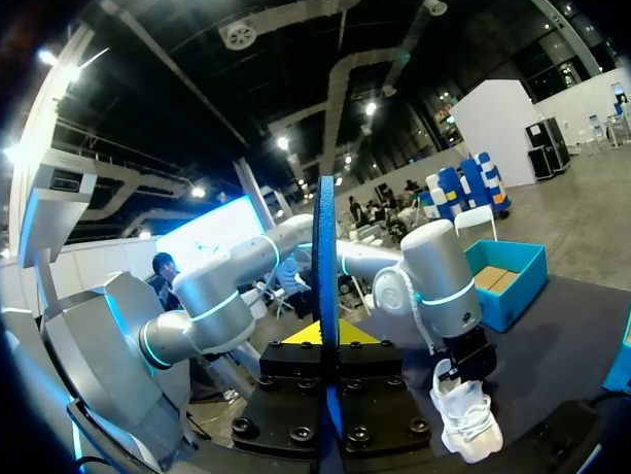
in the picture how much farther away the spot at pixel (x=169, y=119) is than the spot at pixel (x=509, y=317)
9.2 feet
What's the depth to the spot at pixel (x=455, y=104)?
14.4 feet
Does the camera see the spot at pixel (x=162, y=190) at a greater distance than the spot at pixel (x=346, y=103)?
nope
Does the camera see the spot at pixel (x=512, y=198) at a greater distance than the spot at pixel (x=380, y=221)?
nope
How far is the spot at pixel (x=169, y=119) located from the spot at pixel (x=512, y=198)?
24.8 feet
